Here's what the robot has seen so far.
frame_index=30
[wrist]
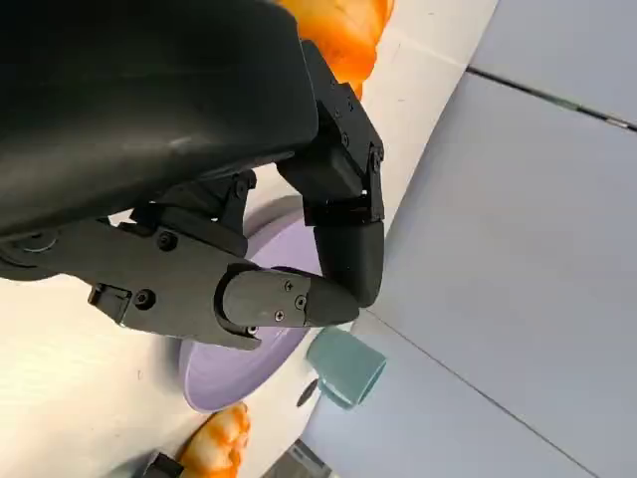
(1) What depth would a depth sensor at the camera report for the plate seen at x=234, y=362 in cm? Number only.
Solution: 36.4
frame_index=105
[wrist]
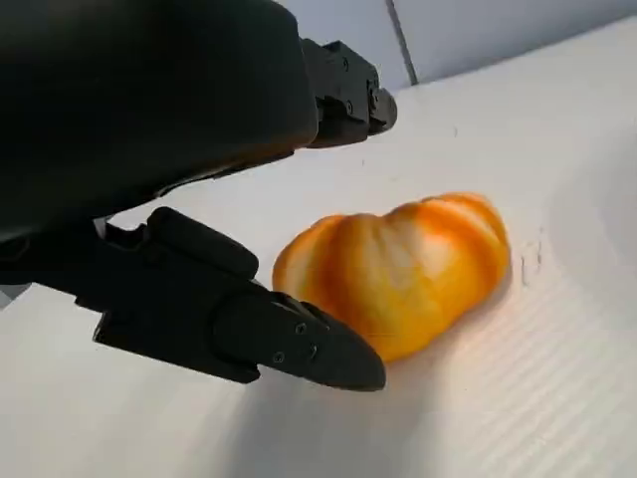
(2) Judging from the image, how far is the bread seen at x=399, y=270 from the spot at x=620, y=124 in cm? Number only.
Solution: 17.7
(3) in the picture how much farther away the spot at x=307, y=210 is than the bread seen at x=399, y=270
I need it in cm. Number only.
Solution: 16.0
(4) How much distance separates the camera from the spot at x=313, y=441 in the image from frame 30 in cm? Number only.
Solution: 83.7
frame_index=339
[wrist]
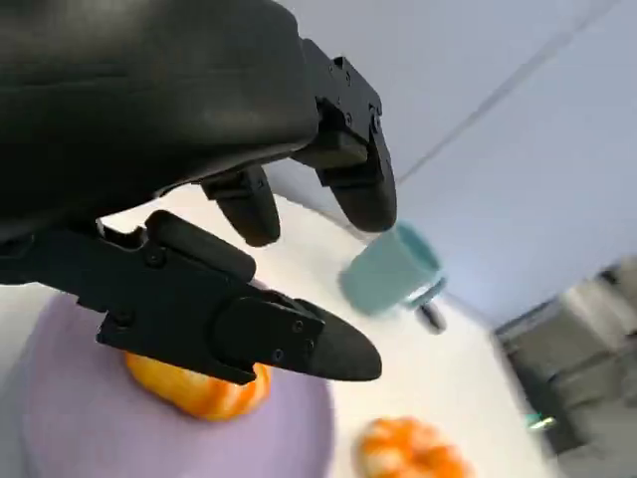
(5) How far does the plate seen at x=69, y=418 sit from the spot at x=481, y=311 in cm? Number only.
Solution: 63.5
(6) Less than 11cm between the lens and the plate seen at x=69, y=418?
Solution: no
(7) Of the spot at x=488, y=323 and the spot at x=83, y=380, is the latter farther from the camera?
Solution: no
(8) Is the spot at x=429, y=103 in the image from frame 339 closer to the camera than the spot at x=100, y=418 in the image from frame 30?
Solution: no
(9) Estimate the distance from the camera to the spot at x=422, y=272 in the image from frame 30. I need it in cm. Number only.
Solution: 58.1
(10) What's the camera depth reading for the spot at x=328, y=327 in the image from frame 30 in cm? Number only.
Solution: 56.9
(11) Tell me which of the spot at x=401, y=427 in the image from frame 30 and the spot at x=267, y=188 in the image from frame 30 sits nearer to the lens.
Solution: spot at x=267, y=188 in the image from frame 30
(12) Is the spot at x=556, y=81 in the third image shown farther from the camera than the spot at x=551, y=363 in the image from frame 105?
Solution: yes
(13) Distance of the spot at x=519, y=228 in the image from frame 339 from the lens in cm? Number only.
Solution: 55.7
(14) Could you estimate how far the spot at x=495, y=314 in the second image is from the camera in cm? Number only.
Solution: 14.7
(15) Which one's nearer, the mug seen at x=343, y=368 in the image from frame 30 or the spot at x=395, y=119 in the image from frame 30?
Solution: spot at x=395, y=119 in the image from frame 30
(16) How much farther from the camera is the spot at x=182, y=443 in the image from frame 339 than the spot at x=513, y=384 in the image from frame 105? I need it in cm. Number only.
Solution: 9.9
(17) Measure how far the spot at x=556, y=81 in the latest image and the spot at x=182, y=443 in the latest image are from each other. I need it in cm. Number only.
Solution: 47.8
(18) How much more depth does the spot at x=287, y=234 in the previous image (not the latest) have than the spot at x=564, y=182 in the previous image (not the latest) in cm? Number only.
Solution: 8.1
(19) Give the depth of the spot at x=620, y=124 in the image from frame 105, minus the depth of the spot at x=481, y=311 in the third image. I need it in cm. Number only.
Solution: -46.7
